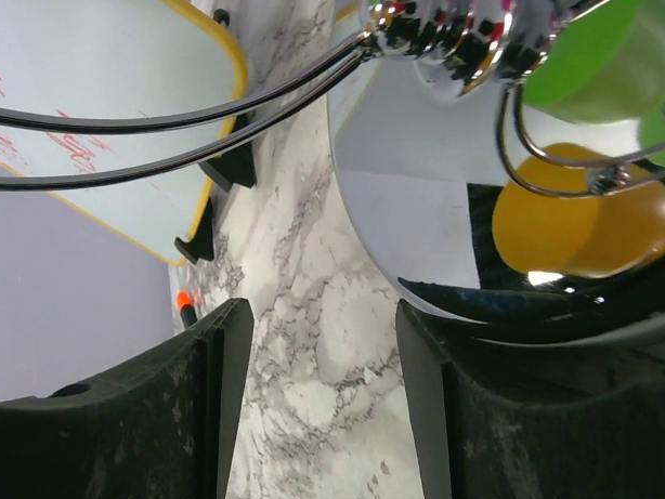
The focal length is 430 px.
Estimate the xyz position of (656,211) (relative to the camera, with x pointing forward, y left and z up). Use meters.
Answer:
(0.064, -0.050, 0.006)

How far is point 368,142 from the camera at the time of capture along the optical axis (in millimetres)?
123

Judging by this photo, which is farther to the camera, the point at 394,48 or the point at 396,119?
the point at 396,119

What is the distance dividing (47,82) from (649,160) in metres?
0.37

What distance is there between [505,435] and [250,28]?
1.030ft

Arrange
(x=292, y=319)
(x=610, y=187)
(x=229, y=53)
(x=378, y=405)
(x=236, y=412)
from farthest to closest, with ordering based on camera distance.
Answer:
(x=292, y=319), (x=229, y=53), (x=378, y=405), (x=236, y=412), (x=610, y=187)

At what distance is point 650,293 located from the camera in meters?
0.07

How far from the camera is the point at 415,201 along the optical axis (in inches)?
4.30

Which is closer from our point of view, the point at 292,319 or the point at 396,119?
the point at 396,119

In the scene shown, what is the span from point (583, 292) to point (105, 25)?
27.1 cm

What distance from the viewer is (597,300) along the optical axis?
74 mm

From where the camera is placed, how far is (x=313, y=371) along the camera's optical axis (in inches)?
9.10

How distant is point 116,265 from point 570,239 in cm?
90.5

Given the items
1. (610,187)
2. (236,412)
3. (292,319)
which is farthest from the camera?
(292,319)

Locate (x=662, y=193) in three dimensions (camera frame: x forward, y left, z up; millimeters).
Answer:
(64, -51, 9)

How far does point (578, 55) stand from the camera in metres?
0.07

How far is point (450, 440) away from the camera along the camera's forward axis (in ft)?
0.25

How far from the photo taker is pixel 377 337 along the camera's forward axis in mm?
171

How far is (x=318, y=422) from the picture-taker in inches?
8.94

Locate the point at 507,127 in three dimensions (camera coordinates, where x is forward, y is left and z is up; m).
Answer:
(0.084, -0.035, 0.025)

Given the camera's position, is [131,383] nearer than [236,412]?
Yes

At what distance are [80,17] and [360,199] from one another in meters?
0.22

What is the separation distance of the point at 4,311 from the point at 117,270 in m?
0.19
